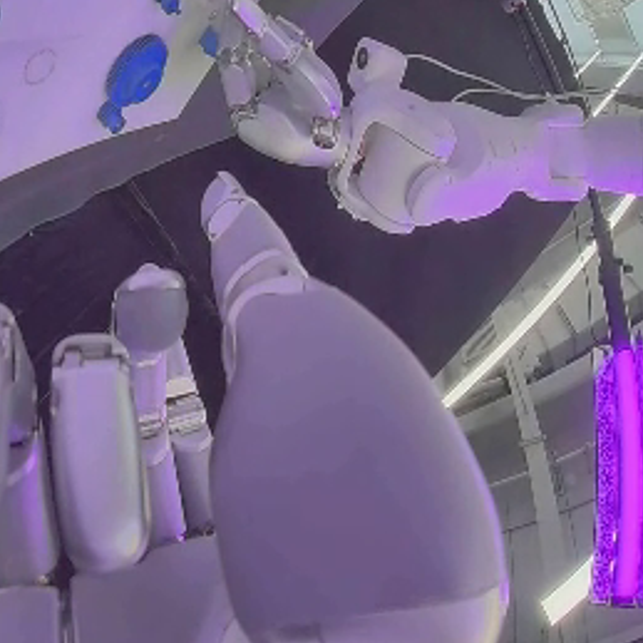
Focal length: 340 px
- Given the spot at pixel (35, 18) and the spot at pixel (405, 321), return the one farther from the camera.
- The spot at pixel (405, 321)
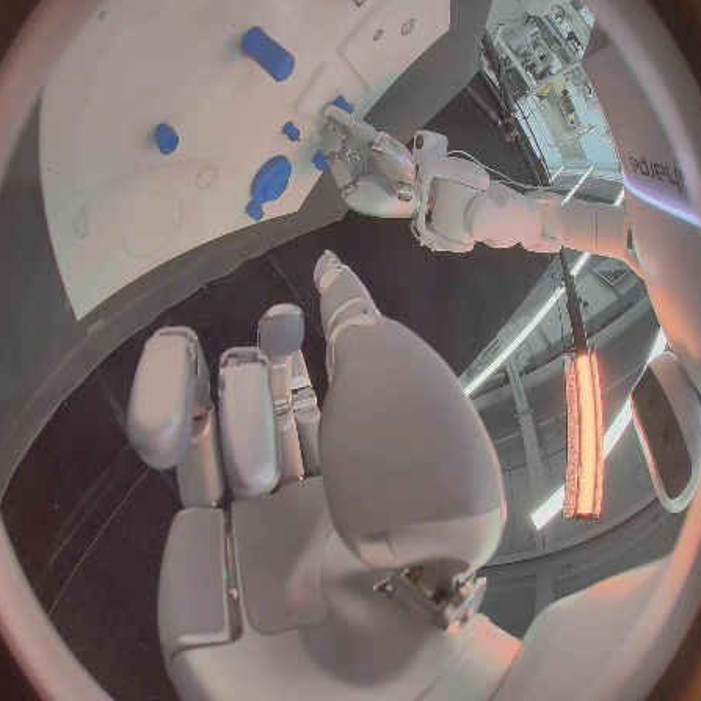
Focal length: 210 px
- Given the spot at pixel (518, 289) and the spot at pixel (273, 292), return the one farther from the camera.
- The spot at pixel (518, 289)
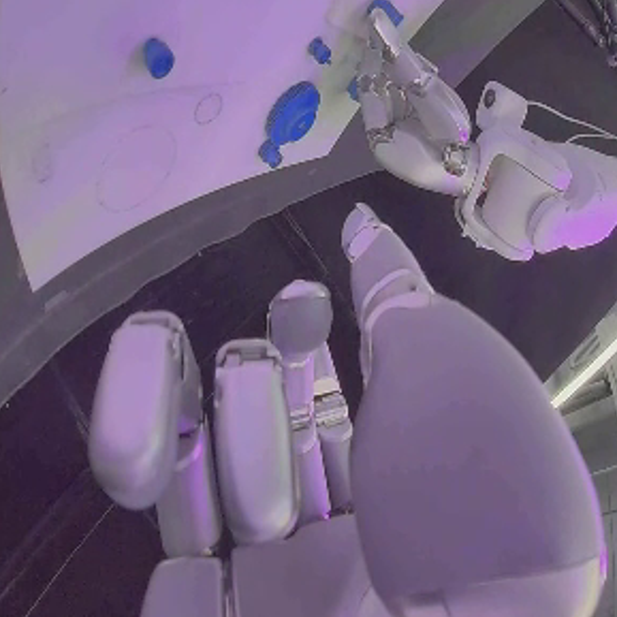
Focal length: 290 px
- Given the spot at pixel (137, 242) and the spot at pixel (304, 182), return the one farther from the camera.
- The spot at pixel (304, 182)
